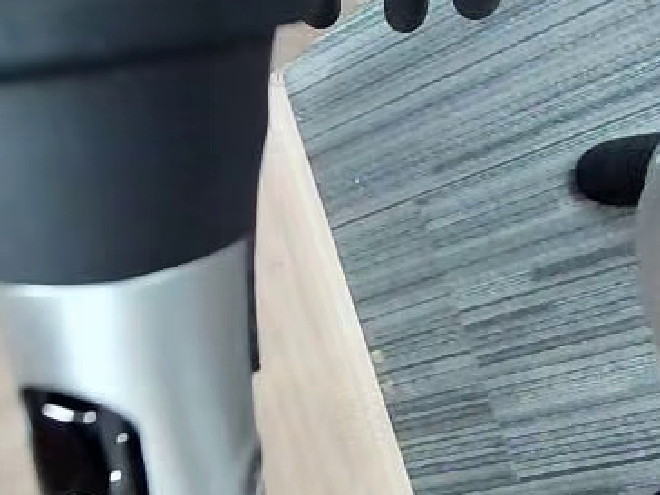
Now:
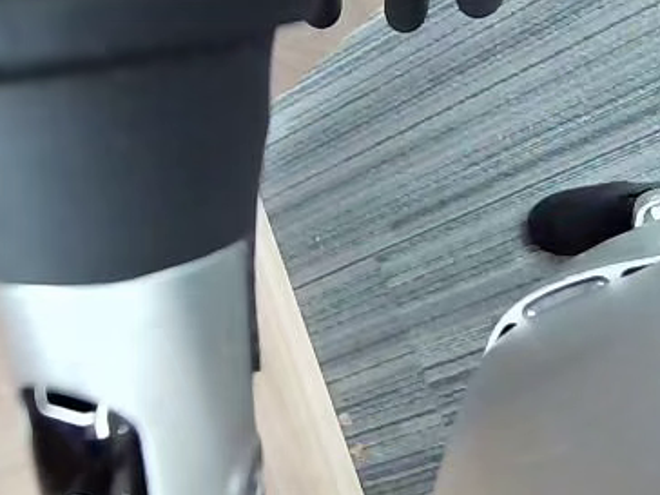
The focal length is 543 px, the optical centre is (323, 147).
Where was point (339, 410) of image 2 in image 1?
[372, 347]
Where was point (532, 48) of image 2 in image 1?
out of view
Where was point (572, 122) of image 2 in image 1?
[629, 69]
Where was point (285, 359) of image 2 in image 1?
[322, 294]
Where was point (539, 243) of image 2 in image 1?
[586, 192]
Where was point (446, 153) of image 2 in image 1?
[494, 98]
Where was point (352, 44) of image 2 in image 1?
out of view
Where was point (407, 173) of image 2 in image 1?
[452, 117]
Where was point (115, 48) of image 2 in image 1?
on the gripper
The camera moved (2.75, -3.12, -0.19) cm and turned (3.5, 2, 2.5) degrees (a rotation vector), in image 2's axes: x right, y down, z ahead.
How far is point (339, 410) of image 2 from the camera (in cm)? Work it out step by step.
In image 1: (372, 347)
Lens distortion: small
Corrected for the turn = (372, 347) rotated by (-3.5, -2, -2.5) degrees = (364, 383)
Shift in y = 383 − 410 = -27 px
Pixels from centre = 383 − 147 = 236 px
Depth = (focal length × move down − pixels from centre × move ahead) / shift = (543 × (-3.12) − 236 × (-0.19)) / (-27) = (-1694.16 − (-44.84)) / (-27) = -1649.32 / (-27) = 61.1 cm
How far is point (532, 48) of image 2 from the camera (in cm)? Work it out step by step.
In image 1: out of view, so can't triangulate
Estimated depth ≈ 57.7 cm
